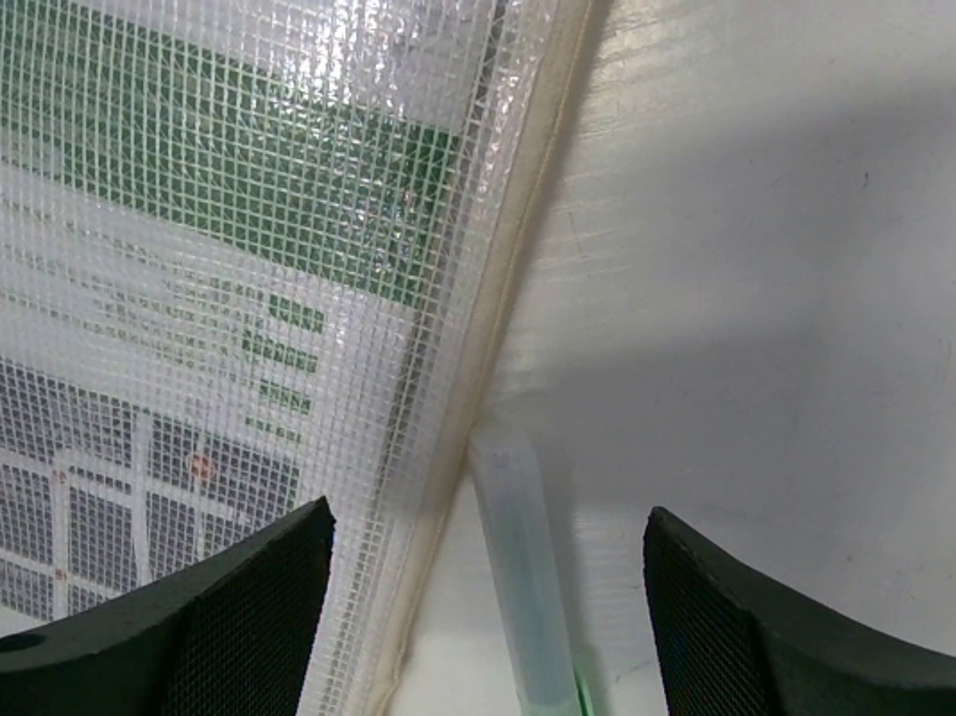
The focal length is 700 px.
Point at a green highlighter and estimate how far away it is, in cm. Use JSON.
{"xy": [503, 464], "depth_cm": 16.3}
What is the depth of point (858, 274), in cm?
14.6
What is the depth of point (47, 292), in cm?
17.2
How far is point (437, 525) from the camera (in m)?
0.183
